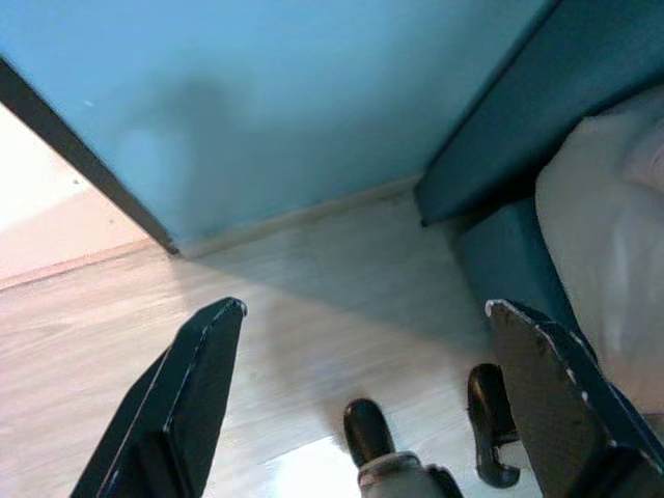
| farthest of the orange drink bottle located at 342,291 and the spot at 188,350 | No orange drink bottle visible |
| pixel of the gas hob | Not in frame |
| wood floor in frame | Y |
